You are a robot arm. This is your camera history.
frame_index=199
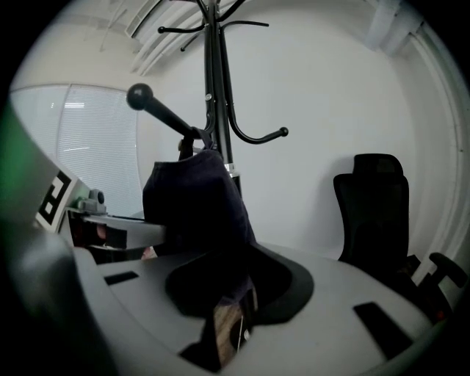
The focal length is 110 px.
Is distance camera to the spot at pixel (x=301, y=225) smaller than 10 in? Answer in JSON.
{"result": false}
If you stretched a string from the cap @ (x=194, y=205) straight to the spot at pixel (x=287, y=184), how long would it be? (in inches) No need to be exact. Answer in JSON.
{"result_in": 29}
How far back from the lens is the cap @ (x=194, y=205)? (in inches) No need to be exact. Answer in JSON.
{"result_in": 4}
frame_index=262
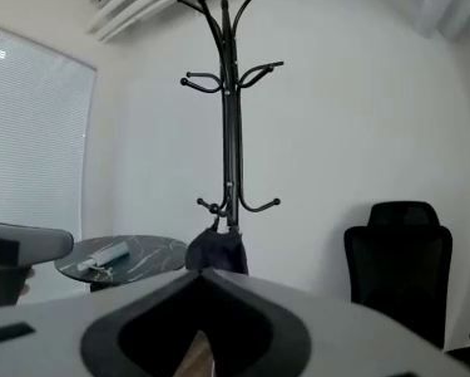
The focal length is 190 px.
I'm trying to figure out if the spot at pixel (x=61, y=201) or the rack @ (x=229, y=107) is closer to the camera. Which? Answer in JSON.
{"result": "rack @ (x=229, y=107)"}
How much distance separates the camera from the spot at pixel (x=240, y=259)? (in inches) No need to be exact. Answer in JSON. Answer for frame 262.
{"result_in": 15}
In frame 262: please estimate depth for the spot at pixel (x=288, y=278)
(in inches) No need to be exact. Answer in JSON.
{"result_in": 41}
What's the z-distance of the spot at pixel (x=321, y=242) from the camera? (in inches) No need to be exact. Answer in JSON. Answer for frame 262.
{"result_in": 39}
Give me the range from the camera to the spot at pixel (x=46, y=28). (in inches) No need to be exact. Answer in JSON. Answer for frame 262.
{"result_in": 34}
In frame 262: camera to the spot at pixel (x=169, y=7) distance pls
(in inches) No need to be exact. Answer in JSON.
{"result_in": 56}
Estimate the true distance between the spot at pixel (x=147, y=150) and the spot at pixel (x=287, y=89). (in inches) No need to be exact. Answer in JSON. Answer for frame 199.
{"result_in": 68}
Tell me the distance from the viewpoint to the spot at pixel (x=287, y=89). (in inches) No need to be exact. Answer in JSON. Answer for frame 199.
{"result_in": 22}
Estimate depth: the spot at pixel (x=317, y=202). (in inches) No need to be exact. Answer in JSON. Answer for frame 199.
{"result_in": 26}
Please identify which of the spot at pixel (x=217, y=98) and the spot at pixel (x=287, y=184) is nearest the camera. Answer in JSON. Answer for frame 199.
{"result": "spot at pixel (x=217, y=98)"}
